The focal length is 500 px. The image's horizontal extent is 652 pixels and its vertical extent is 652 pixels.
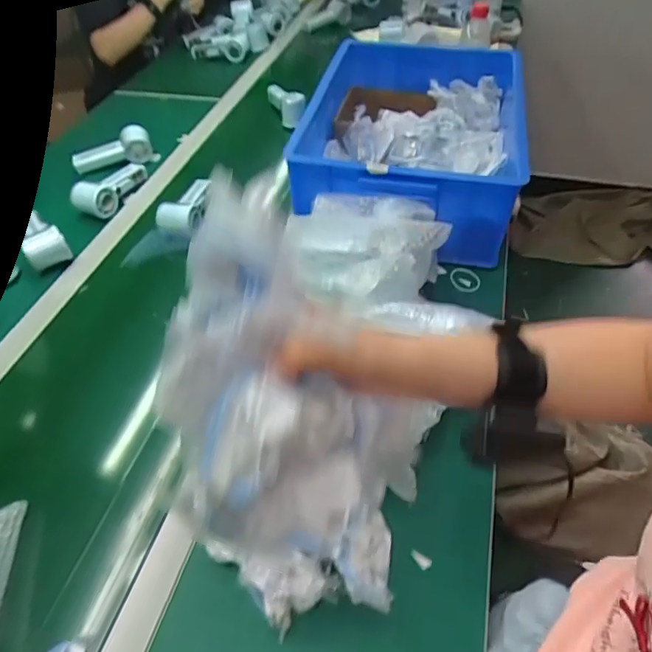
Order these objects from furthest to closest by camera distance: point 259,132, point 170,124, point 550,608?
point 170,124 > point 259,132 > point 550,608

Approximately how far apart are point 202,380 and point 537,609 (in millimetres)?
336

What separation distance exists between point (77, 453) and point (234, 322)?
2.725ft

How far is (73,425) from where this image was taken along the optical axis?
0.962 m

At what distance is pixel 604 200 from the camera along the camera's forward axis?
212.7 cm

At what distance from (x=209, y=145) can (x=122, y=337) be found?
0.448 metres

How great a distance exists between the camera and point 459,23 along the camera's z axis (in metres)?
1.147

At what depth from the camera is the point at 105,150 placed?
979 millimetres

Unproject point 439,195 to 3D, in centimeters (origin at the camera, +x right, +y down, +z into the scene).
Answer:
(15.9, -18.4, 70.8)

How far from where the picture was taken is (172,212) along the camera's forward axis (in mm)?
841

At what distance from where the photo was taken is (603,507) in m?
1.165

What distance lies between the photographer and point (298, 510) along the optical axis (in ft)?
1.076

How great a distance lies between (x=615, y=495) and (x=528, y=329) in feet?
3.358

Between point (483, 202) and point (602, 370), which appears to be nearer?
point (602, 370)

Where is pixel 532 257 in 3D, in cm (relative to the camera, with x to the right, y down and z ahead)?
(79.5, -26.5, 193.2)

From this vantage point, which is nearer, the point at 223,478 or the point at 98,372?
the point at 223,478

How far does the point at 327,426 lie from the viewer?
32.5 cm

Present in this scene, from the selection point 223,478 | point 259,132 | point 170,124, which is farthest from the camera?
point 170,124

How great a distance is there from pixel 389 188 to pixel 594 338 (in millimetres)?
415

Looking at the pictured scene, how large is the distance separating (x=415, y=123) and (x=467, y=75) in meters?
0.222

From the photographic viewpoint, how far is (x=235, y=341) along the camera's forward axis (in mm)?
296

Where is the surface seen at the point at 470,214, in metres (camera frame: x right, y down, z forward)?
(0.211, -0.163, 0.737)

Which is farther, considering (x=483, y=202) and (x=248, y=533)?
(x=483, y=202)
